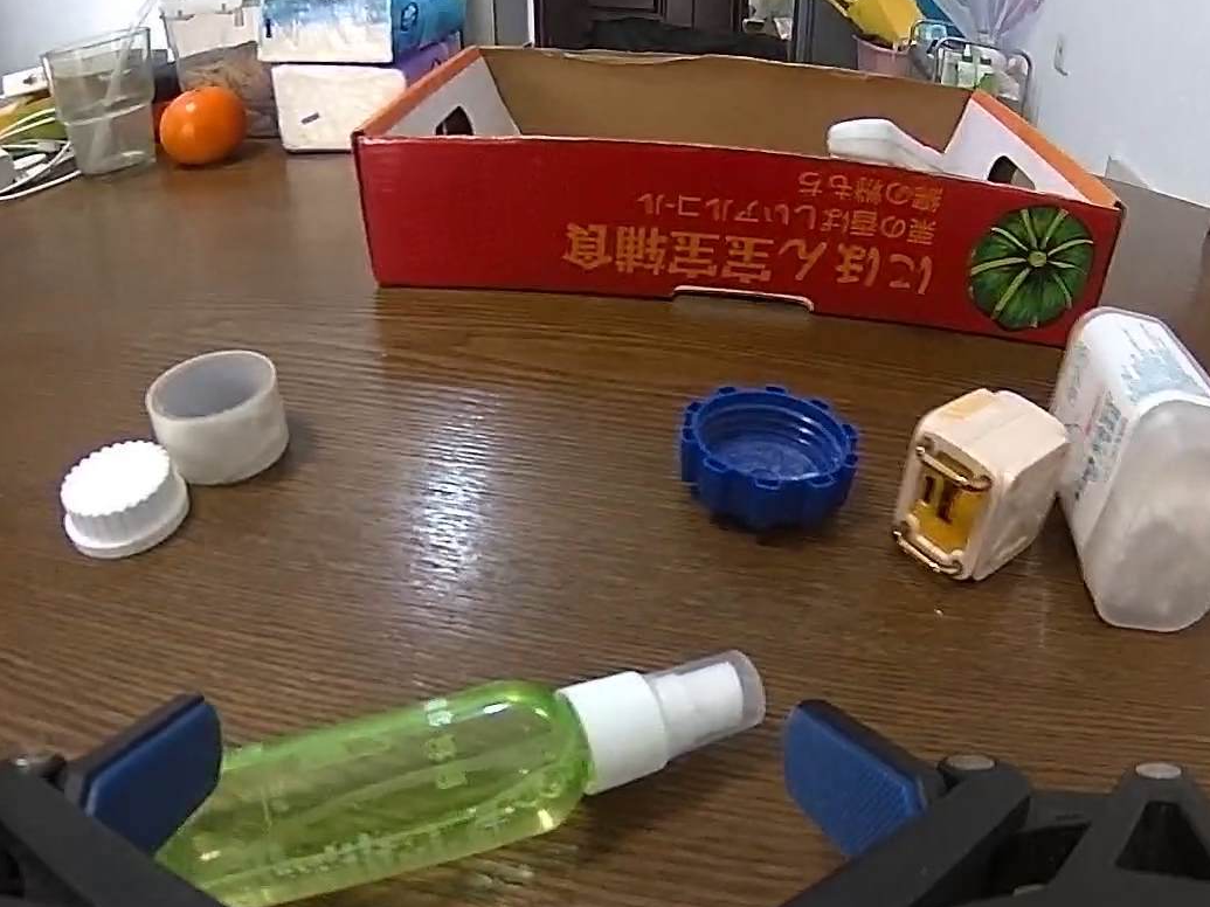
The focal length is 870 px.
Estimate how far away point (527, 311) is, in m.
0.356
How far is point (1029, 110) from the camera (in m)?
1.656
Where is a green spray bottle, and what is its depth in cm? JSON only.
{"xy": [371, 800], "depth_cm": 15.2}
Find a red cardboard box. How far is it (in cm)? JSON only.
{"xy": [526, 166], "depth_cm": 32.8}
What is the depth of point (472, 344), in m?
0.337
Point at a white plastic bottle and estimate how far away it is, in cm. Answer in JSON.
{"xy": [1169, 477], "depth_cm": 18.0}
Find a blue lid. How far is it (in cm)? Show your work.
Location: (767, 456)
Opposite edges: (680, 458), (857, 458)
Span in the image = 857 - 680 = 177 px
Actual span: about 5.2 cm
Depth = focal length * actual span / span in the image = 870 * 5.2 / 177 = 25.6 cm
